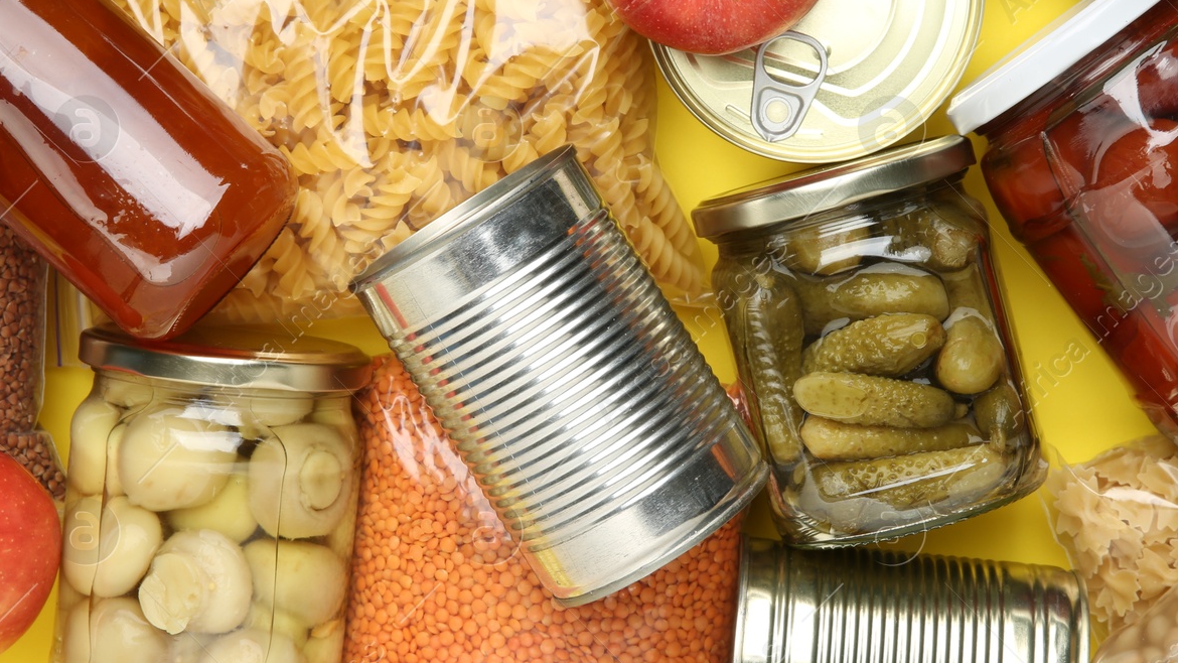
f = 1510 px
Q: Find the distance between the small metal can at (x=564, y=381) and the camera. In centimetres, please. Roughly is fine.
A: It's roughly 38 cm from the lens.
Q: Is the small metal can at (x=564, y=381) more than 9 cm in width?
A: No
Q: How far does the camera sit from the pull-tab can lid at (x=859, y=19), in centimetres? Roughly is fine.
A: About 44 cm from the camera.
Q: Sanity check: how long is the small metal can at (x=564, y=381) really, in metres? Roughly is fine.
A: Approximately 0.10 m.
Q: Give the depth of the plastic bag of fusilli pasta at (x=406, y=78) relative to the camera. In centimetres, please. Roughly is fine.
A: Close to 41 cm.
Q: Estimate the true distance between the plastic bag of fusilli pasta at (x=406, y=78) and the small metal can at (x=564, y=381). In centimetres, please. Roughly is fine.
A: Looks like 10 cm.
